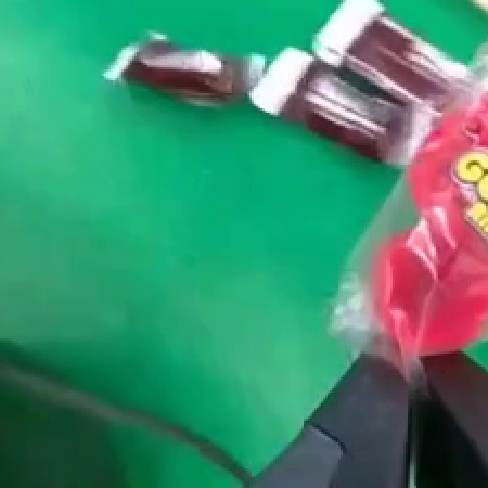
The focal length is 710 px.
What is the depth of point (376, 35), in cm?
28.6
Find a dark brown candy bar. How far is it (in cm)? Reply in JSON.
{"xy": [200, 76], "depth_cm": 27.9}
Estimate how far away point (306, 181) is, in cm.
28.5
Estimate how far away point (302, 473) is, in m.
0.064
